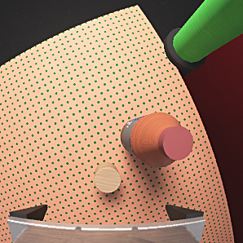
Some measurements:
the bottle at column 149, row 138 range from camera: 179 mm
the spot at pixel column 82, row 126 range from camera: 306 mm
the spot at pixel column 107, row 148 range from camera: 310 mm
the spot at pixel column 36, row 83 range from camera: 299 mm
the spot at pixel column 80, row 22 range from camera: 928 mm
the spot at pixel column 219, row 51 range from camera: 544 mm
